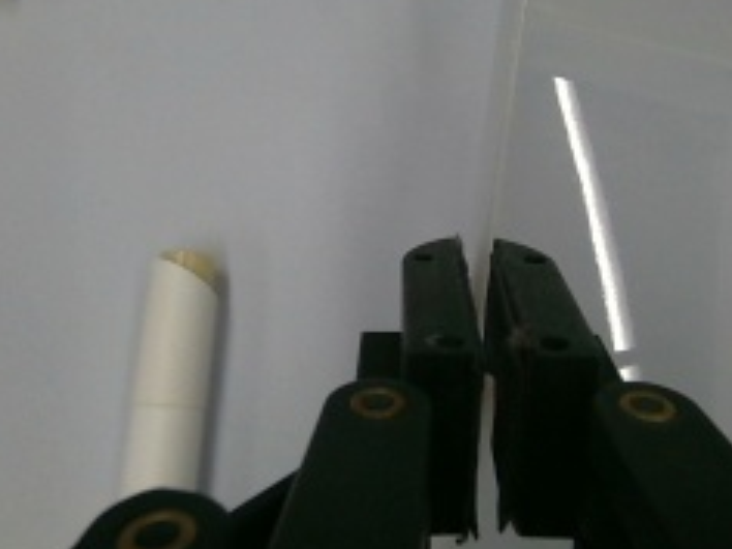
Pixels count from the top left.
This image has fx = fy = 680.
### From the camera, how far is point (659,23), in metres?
0.150 m

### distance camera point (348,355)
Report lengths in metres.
0.135 m

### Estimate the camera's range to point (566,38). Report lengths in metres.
0.154 m

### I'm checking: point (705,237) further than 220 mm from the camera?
No

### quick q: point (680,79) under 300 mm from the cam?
Yes

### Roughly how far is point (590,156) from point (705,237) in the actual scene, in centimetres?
2.8 cm

